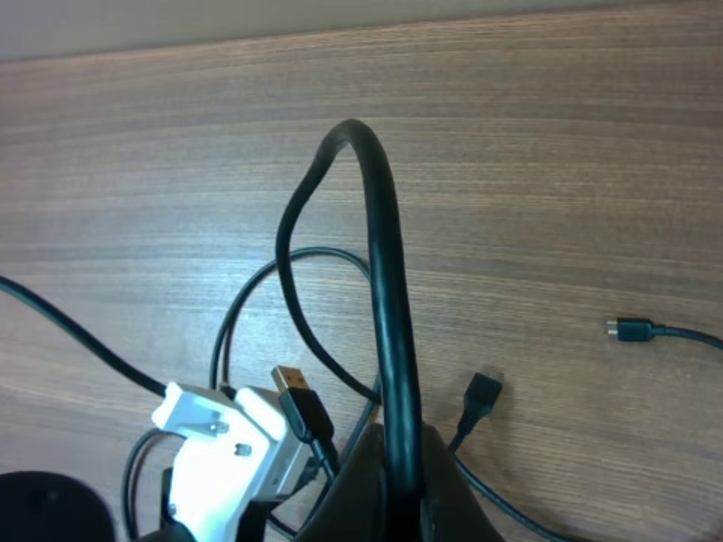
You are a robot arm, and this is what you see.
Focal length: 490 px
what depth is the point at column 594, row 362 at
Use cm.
31.7 cm.
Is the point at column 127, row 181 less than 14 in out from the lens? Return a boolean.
False
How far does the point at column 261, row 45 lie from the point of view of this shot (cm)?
49.5 cm.
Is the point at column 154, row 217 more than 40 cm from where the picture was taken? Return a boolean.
True
